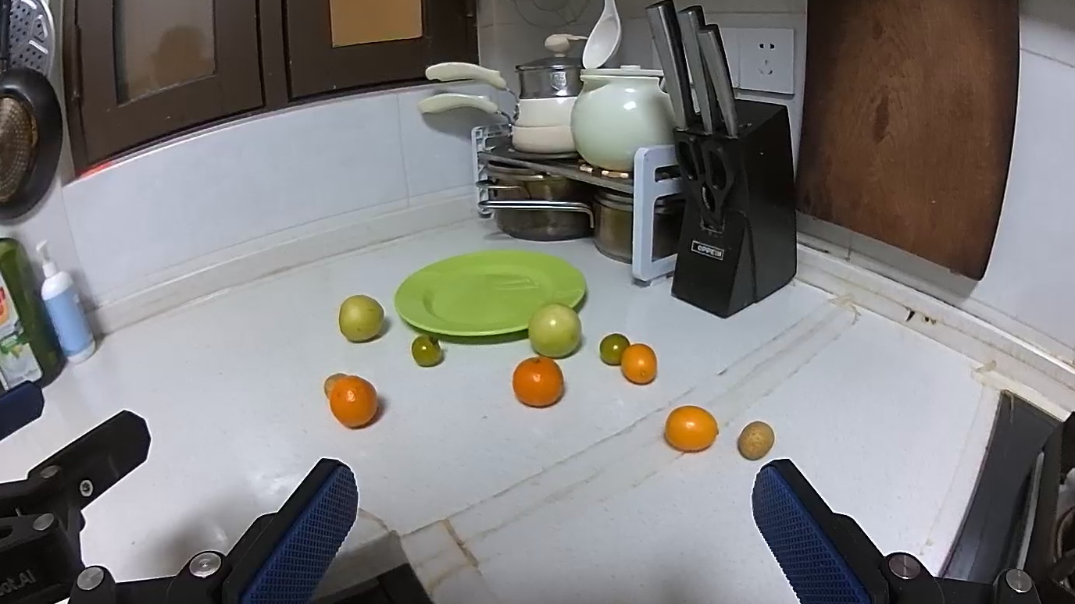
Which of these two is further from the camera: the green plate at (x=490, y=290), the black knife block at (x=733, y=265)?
the green plate
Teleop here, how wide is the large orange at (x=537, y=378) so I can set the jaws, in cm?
approximately 4 cm
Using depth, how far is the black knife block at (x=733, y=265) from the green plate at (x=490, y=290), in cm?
approximately 28 cm
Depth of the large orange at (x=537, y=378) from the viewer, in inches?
approximately 15 in
